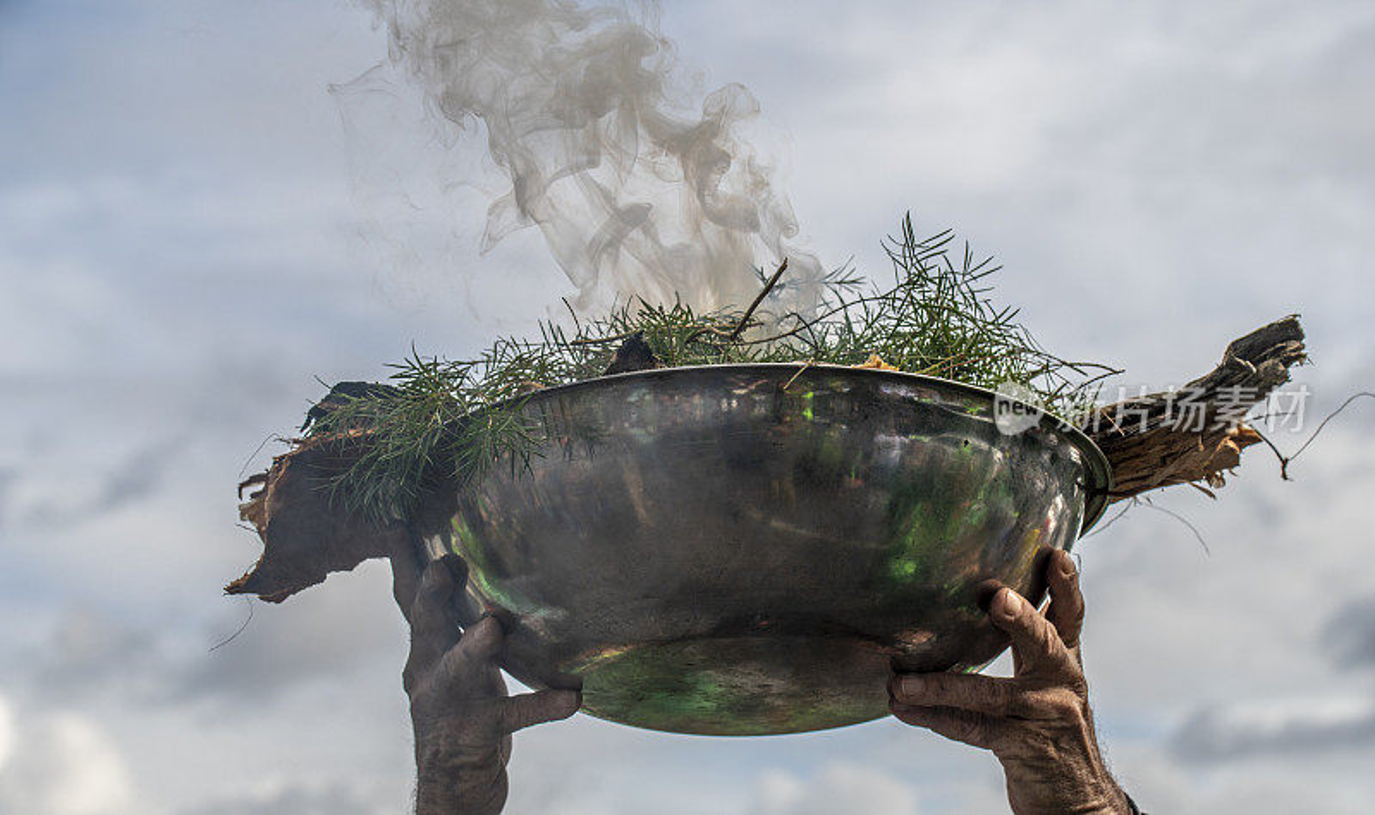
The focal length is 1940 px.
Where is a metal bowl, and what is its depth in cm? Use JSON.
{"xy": [763, 540], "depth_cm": 100.8}
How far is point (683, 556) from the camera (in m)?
1.013
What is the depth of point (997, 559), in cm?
106.9
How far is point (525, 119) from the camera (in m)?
1.386
